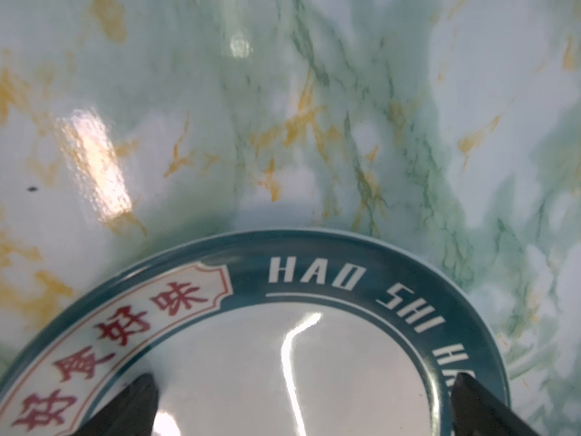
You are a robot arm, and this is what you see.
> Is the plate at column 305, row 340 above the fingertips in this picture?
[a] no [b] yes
[b] yes
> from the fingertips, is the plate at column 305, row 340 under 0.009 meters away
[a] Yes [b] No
[b] No
